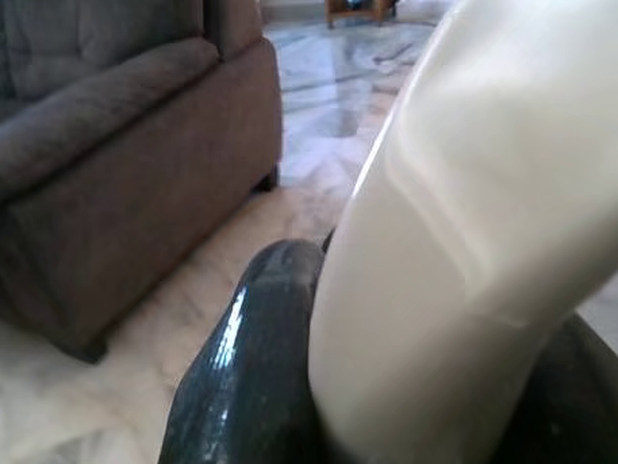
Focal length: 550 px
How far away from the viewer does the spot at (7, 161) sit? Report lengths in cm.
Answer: 91.0
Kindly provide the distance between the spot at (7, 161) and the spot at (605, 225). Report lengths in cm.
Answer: 101.7
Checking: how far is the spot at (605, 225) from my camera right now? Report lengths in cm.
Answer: 5.4
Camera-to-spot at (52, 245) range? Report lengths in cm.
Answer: 99.5
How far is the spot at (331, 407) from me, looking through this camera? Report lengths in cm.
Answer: 5.8
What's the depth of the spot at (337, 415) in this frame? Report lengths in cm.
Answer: 5.8
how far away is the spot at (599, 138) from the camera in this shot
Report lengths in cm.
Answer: 5.3
